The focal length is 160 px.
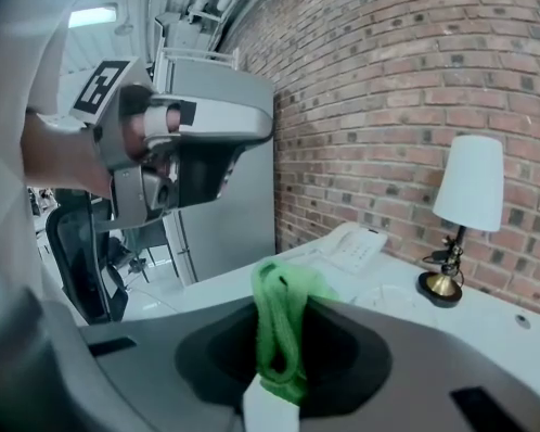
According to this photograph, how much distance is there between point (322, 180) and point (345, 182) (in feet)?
0.395

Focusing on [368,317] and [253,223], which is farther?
[253,223]

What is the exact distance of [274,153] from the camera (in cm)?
96.0

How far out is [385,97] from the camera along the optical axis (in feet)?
1.237

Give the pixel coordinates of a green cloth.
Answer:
(283, 329)

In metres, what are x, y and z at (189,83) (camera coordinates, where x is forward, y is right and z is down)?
(0.538, -0.350, -0.543)

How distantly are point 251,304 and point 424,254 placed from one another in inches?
22.81

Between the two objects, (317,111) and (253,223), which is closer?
(317,111)

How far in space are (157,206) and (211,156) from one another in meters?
0.068

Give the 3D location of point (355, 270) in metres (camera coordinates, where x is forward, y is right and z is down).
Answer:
(0.408, 0.236, 0.156)

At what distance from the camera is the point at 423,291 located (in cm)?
28.0

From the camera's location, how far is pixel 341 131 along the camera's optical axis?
557 mm

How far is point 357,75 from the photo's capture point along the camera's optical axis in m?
0.430

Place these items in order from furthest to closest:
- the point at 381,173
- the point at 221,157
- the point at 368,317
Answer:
the point at 381,173 > the point at 221,157 > the point at 368,317

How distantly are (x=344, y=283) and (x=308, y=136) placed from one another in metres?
0.641

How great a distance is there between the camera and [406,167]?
1.271ft

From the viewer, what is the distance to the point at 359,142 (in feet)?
1.653

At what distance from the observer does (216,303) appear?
1.188ft
